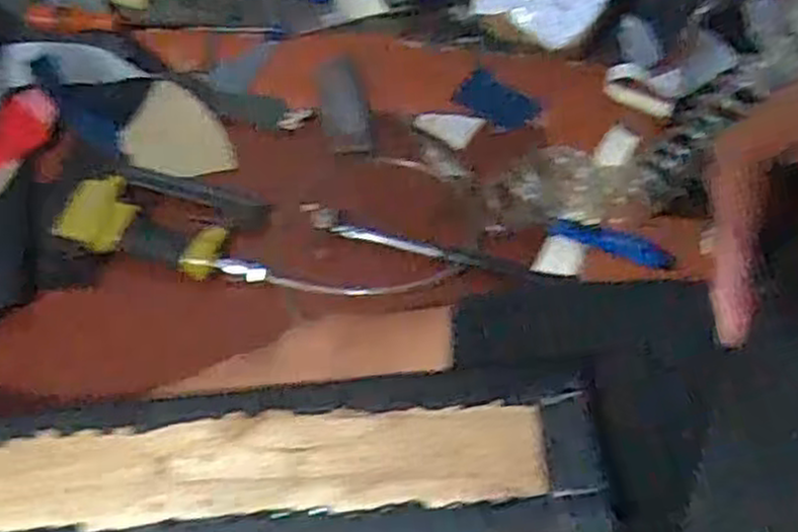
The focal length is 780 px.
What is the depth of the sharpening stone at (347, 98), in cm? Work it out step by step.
Opposite edges: (338, 56), (348, 152)
Physical span ~ 11.8 cm
Span in pixels = sqrt((348 - 338)**2 + (152 - 56)**2) = 97 px
Distance = focal length * physical span / span in pixels = 780 * 11.8 / 97 = 94.9 cm
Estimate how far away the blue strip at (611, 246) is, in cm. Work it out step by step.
Opposite edges: (553, 220), (675, 263)
Physical span ~ 14.0 cm
Span in pixels = sqrt((675 - 553)**2 + (263 - 220)**2) = 129 px
Distance = focal length * physical span / span in pixels = 780 * 14.0 / 129 = 84.7 cm
